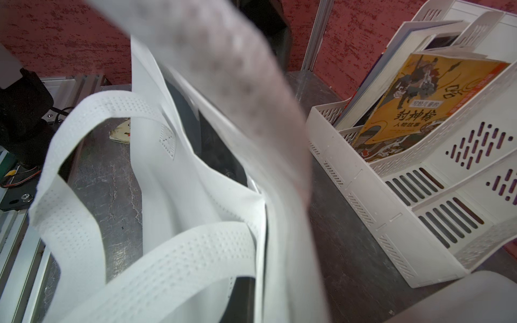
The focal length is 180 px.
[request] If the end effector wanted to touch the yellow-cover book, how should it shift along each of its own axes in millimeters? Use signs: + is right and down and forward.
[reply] (+263, -60, +224)
